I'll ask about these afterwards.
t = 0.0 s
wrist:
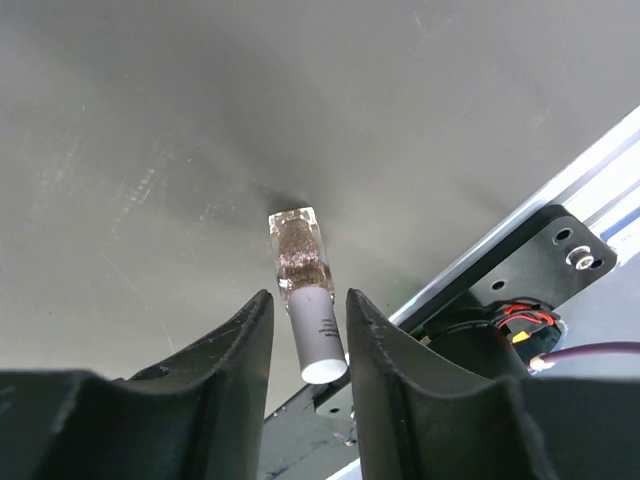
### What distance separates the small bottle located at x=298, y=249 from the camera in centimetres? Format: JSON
{"answer_cm": 14.8}

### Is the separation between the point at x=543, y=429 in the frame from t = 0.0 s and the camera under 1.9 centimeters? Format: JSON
{"answer": false}

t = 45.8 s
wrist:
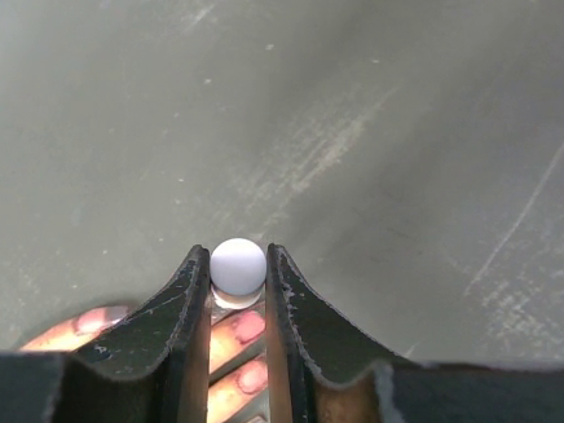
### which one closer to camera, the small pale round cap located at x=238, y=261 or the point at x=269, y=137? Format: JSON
{"answer": "small pale round cap located at x=238, y=261"}

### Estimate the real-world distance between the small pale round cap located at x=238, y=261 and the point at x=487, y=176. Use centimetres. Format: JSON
{"answer_cm": 9.2}

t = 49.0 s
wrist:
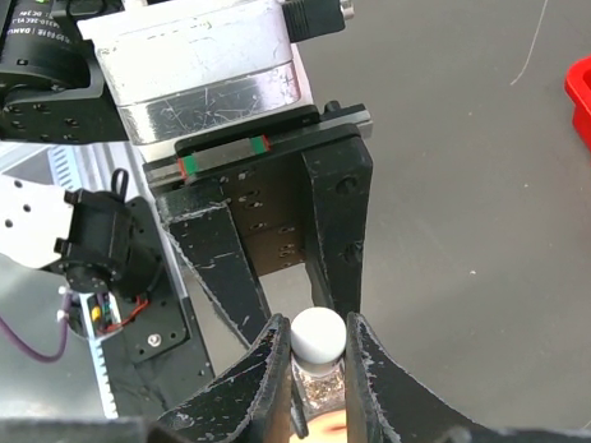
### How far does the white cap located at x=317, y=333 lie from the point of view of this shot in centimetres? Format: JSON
{"answer_cm": 13.1}

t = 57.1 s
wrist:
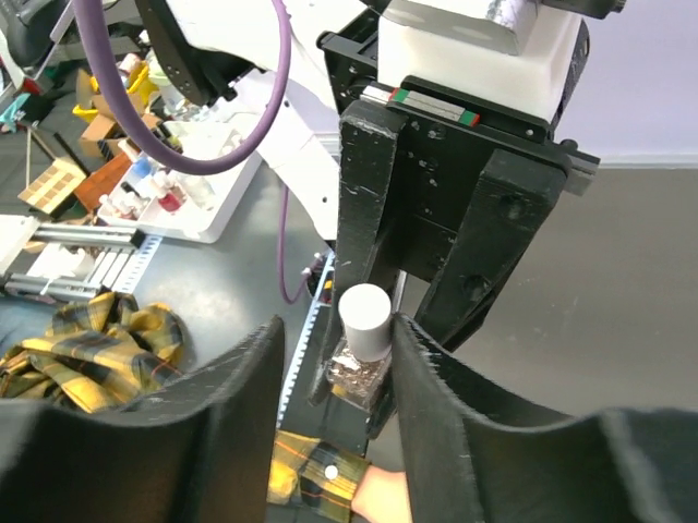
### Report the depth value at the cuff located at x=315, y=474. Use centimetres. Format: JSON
{"answer_cm": 43.5}

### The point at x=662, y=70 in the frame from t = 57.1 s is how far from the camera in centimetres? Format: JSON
{"answer_cm": 56.0}

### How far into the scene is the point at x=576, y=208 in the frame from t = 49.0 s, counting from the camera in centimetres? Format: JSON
{"answer_cm": 47.3}

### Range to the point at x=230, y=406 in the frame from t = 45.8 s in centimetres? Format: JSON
{"answer_cm": 19.9}

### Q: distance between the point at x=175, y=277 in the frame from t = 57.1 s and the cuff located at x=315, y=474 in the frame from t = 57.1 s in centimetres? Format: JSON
{"answer_cm": 44.2}

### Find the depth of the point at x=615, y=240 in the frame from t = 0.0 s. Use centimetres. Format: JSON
{"answer_cm": 21.3}

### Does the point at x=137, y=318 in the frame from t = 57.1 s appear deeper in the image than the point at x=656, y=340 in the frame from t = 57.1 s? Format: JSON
{"answer": true}

